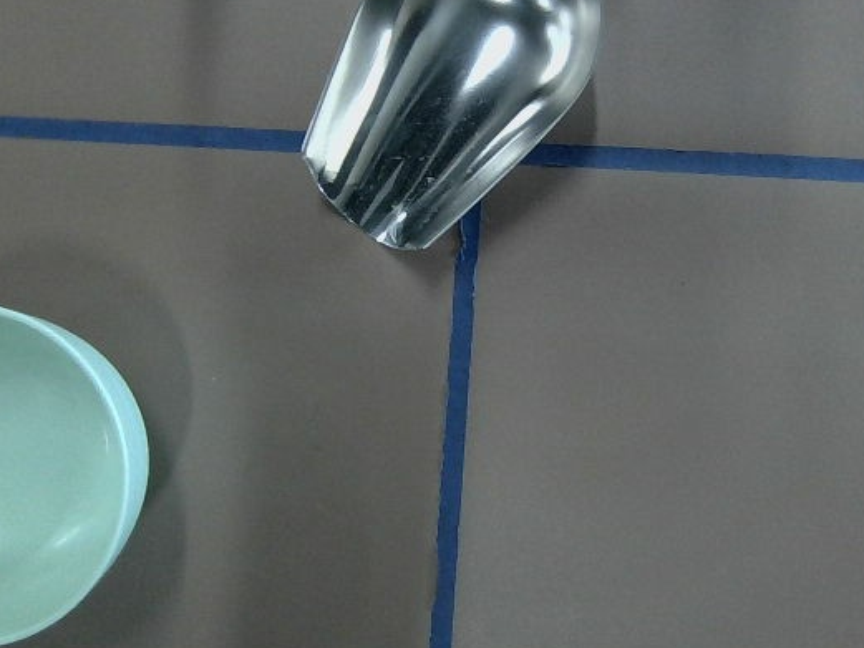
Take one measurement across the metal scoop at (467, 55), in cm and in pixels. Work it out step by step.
Real size ≈ 9.7 cm
Edge pixels: (358, 9), (573, 100)
Size in the image = √((573 - 358)² + (100 - 9)²) = 233 px
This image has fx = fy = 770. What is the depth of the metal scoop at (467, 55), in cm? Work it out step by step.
Depth = focal length · real size / size in the image = 770 · 9.7 / 233 = 32.1 cm
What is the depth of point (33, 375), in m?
0.349
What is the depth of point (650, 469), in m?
0.339
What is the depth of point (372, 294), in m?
0.348
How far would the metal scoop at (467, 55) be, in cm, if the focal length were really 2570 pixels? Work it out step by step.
Depth = focal length · real size / size in the image = 2570 · 9.7 / 233 = 107.0 cm
